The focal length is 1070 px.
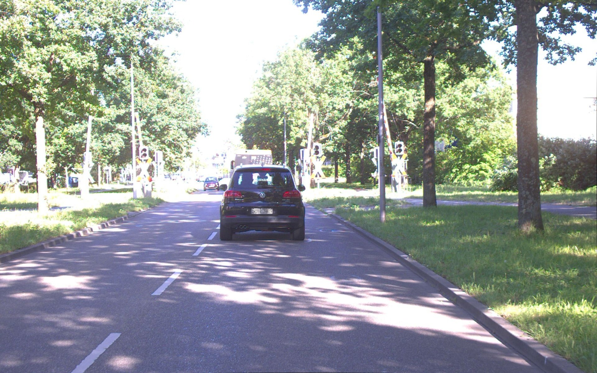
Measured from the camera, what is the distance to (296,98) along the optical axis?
71.9 meters

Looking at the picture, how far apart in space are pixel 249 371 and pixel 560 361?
7.76ft

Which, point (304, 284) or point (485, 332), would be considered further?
point (304, 284)

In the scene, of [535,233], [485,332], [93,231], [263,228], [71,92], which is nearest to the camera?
[485,332]

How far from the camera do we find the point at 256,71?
77.6 m

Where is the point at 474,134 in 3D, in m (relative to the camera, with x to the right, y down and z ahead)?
(12.88, -3.49, 77.19)

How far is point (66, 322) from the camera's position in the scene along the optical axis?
11.0 metres

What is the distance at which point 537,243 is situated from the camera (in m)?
17.8

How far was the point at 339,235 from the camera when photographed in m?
25.0

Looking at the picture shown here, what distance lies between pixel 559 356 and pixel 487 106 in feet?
200

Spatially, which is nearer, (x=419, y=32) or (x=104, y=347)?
(x=104, y=347)

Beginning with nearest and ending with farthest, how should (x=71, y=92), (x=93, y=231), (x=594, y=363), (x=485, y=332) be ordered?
1. (x=594, y=363)
2. (x=485, y=332)
3. (x=93, y=231)
4. (x=71, y=92)

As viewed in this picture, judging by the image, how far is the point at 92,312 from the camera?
11645mm

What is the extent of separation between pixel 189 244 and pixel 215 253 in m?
2.85

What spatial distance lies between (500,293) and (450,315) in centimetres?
85

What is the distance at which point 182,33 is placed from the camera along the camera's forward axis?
3730 cm

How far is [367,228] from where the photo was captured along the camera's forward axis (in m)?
26.2

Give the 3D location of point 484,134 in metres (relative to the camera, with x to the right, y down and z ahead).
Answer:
(13.52, -3.45, 76.41)

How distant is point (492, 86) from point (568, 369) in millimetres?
61922

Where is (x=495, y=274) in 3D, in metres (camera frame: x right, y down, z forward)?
(2.53, 1.17, 13.57)

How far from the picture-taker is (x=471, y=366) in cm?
838

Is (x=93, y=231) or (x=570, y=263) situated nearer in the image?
(x=570, y=263)

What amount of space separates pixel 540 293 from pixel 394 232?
1144 cm
